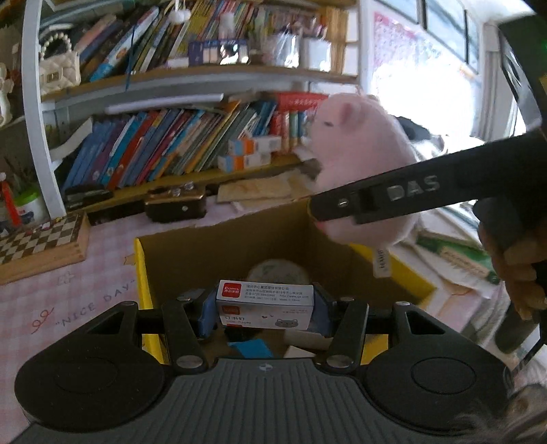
Input: is there an open yellow cardboard box here
Output: Yes
Input: Depth estimate for the small white staple box, please.
Output: Roughly 4.8 inches.
Input: What's the camera depth reading for the point at column 465, row 123?
Output: That's 75.5 inches.
Input: How far do you reckon the point at column 427, row 118 is from the point at column 321, row 151?
Output: The distance is about 76.6 inches.
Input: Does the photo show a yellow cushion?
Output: No
